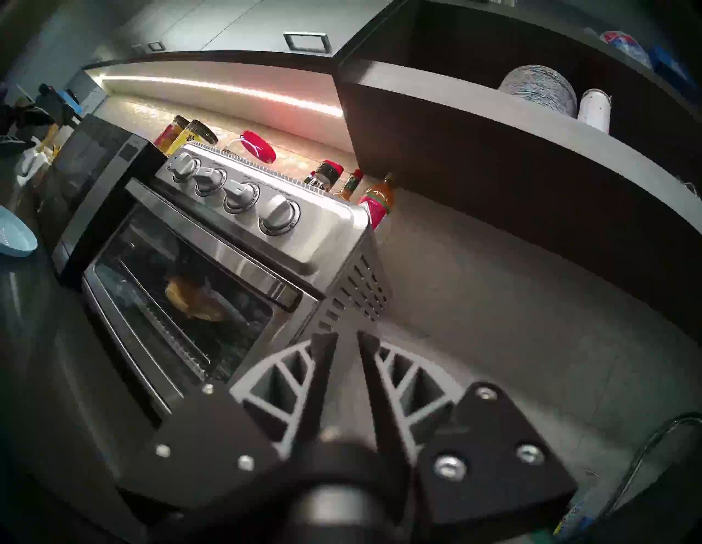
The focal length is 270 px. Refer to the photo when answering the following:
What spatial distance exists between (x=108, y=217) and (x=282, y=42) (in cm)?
49.6

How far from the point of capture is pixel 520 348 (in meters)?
0.532

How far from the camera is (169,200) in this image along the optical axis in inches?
14.93

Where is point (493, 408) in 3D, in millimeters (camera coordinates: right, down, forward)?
(40, 39, 66)

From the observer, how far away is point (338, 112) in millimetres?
648

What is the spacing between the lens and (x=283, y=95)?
0.695m

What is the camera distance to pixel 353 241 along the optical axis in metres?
0.281

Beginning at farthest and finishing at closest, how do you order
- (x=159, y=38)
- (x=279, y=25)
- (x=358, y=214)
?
(x=159, y=38) → (x=279, y=25) → (x=358, y=214)

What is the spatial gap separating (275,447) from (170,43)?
1173mm

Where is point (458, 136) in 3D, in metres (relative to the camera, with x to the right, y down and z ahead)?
(0.199, -0.230, 0.453)

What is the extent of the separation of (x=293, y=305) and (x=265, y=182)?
0.170m

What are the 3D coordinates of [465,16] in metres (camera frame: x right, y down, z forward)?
(0.294, -0.619, 0.540)

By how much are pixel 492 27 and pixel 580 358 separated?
2.614ft

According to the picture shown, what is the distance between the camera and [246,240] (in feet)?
0.993

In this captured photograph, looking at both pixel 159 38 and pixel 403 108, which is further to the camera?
pixel 159 38

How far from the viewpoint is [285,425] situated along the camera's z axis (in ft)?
0.214

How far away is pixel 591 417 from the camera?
443 mm

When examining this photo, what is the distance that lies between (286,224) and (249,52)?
527mm

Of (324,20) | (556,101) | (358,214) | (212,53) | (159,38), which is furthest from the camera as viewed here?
(159,38)

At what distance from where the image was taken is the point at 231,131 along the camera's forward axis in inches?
38.60

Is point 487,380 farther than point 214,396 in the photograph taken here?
Yes

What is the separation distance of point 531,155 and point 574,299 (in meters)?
0.358
